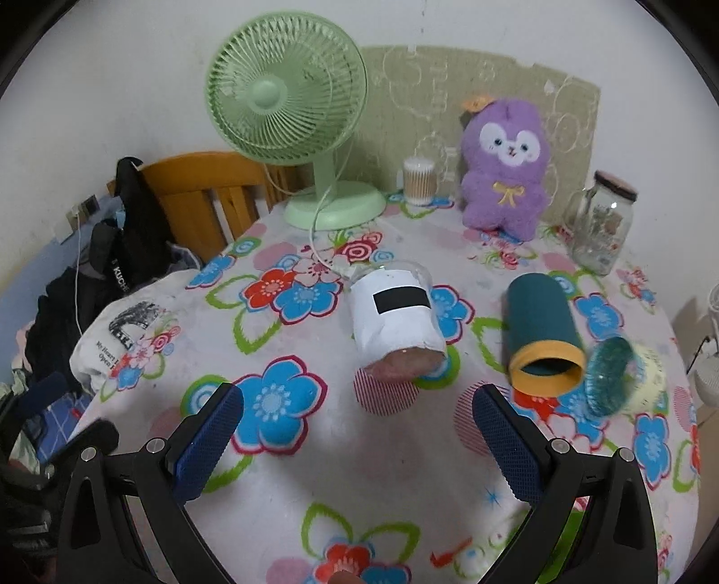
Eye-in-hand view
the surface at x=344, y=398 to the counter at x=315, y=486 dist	7 centimeters
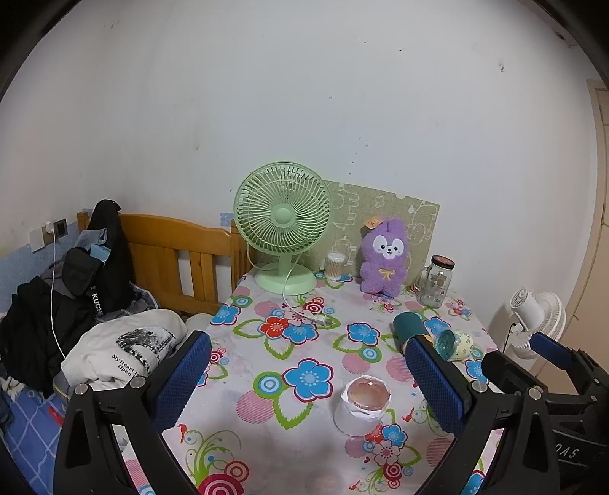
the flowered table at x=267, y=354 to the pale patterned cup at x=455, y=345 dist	36 centimeters
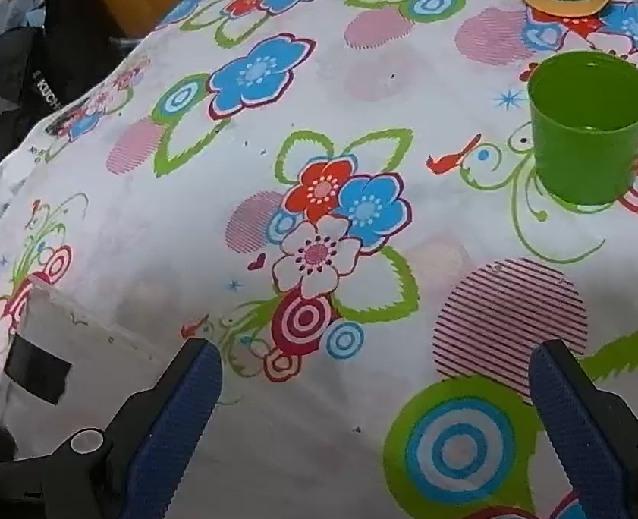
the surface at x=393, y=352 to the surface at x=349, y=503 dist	6 centimeters
